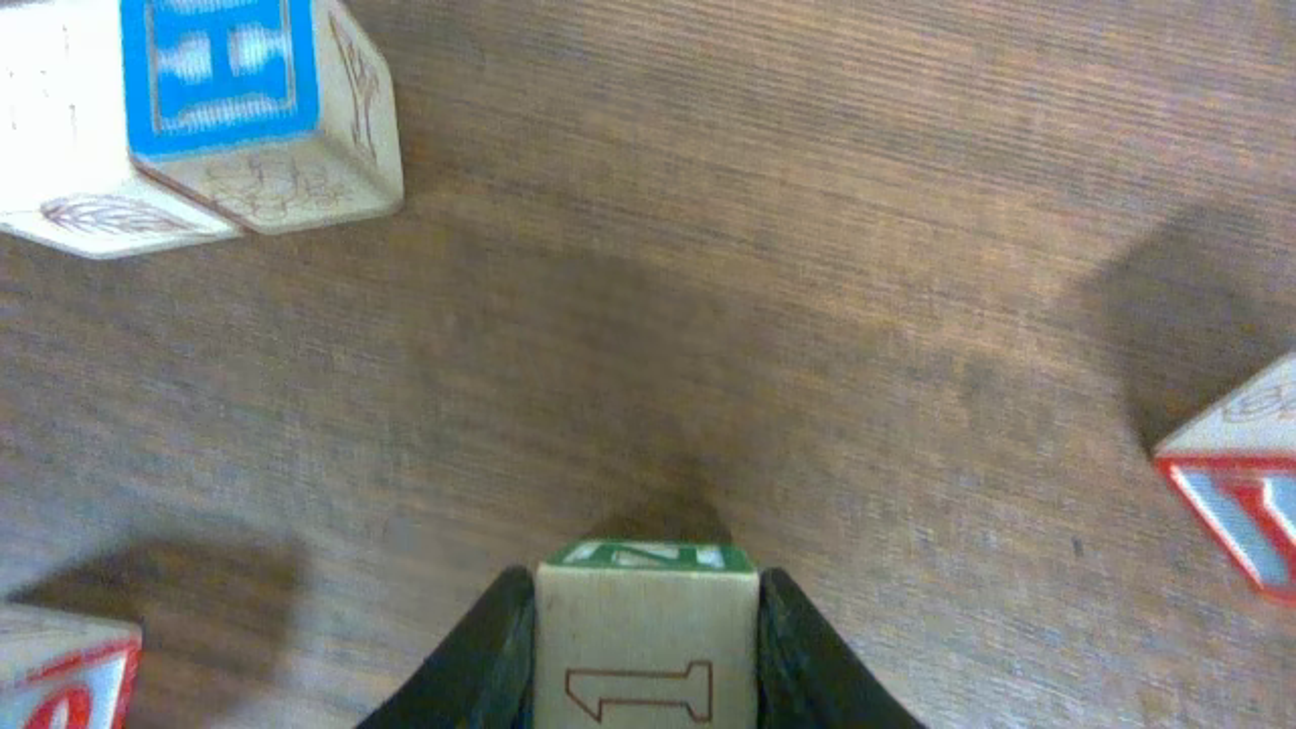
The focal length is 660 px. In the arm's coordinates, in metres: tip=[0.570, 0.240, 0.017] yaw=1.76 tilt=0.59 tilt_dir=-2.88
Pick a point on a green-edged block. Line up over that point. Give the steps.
Green-edged block: pixel (644, 675)
Spot straight below the gripper: (640, 603)
Error right in the picture ~ 0.001 m
Error up in the picture ~ -0.006 m
Picture right, in the arm's axes = (cos(yaw), sin(yaw)) = (cos(1.76), sin(1.76)) = (-0.188, 0.982)
Picture up, in the arm's axes = (-sin(yaw), cos(yaw)) = (-0.982, -0.188)
Move = error right * picture right + error up * picture up = 0.001 * (-0.188, 0.982) + (-0.006) * (-0.982, -0.188) = (0.006, 0.002) m
New position = tip + move = (0.570, 0.240) + (0.006, 0.002) = (0.576, 0.242) m
Distance to move = sqrt(0.006**2 + 0.002**2) = 0.006 m
Lined up before moving (within 0.02 m)? 0.006 < 0.02, so yes
